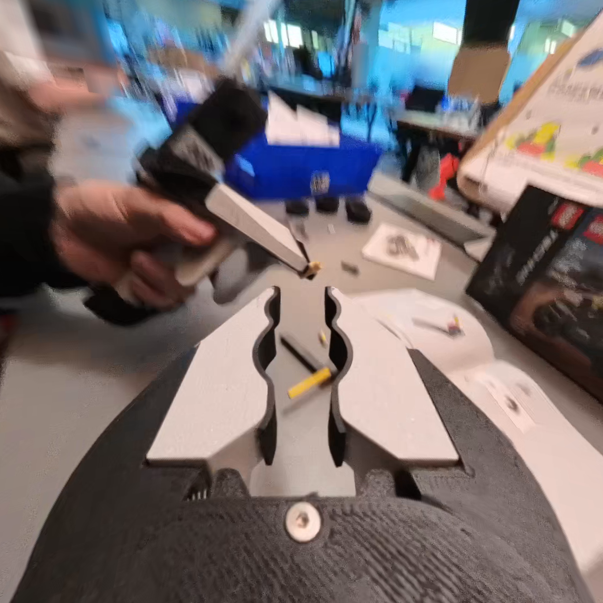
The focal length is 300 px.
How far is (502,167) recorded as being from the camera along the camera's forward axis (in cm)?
41.9

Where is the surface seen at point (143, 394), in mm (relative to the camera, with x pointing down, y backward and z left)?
(25, -76, 41)

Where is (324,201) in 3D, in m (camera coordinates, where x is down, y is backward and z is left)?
(-0.180, -0.553, -0.043)

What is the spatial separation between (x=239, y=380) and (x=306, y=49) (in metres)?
5.402

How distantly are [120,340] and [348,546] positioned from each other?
25.2 cm

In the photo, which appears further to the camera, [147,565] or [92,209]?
[92,209]

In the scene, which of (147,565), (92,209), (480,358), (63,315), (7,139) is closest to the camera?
(147,565)

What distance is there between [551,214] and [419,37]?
6.453 meters

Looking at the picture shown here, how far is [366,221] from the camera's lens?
20.54 inches

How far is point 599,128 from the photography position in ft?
1.174

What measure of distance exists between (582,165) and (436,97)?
4.693 m

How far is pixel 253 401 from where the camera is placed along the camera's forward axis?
74 mm

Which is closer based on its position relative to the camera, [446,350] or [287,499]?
[287,499]

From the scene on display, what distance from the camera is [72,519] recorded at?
0.051 meters

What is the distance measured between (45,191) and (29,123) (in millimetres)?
1020

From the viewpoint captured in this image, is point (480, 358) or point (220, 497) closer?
point (220, 497)

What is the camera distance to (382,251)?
45.1cm

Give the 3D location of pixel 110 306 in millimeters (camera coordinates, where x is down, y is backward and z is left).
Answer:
(5, -220, 142)

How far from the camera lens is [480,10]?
1548 mm

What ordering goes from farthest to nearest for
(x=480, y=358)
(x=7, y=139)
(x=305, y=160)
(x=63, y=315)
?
(x=7, y=139) > (x=305, y=160) > (x=480, y=358) > (x=63, y=315)

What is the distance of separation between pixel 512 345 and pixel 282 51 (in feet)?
16.849

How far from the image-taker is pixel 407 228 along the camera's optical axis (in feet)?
1.798

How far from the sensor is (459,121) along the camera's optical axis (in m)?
1.924
